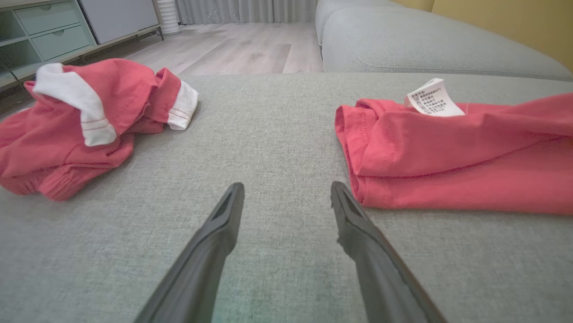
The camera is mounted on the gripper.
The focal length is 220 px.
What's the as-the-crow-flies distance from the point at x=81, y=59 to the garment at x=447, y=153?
My estimate is 2425 millimetres.
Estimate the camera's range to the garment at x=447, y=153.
That's 136 millimetres.
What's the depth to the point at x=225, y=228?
Close to 78 millimetres.
